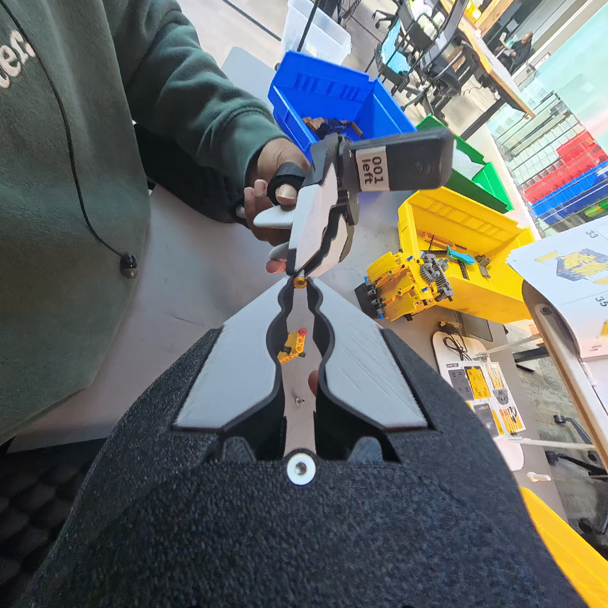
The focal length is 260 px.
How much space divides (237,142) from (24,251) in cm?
21.1

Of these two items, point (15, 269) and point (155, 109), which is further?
point (155, 109)

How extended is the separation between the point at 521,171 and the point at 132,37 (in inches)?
227.68

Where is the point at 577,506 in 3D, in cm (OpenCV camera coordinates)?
(170.4, 126.1, 158.8)

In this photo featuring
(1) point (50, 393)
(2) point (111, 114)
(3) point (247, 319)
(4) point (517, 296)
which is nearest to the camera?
(3) point (247, 319)

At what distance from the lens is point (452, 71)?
9.207ft

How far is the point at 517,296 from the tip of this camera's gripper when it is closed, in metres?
0.60

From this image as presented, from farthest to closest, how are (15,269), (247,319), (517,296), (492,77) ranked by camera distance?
(492,77)
(517,296)
(15,269)
(247,319)

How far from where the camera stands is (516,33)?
14.958 ft

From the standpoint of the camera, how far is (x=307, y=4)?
6.681 ft

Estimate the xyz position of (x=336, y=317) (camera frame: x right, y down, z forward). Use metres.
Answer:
(0.013, 0.005, 0.102)

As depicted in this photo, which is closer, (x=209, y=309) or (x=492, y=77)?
(x=209, y=309)

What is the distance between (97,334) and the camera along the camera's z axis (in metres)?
0.21

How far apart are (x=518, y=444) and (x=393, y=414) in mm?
566

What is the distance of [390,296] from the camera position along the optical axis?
14.93 inches

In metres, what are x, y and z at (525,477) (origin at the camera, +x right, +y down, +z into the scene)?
(0.375, 0.293, 0.432)

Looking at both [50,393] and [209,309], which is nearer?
[50,393]

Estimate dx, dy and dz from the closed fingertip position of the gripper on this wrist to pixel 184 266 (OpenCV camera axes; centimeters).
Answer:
(-14.2, -3.1, 15.2)

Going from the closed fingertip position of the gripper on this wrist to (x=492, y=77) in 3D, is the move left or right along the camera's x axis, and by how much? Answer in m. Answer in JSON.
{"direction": "right", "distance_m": 1.781}

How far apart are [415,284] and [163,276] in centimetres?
31.3

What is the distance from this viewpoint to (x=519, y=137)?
169.11 inches

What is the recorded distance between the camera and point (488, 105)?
4.58 meters

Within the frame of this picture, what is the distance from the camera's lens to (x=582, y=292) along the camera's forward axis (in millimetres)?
303

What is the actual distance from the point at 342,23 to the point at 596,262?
4327 mm

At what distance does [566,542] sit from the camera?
0.29 meters

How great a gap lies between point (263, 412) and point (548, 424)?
8.335ft

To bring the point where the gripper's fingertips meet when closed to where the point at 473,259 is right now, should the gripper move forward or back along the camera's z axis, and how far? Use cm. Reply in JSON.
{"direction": "forward", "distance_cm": 43.3}
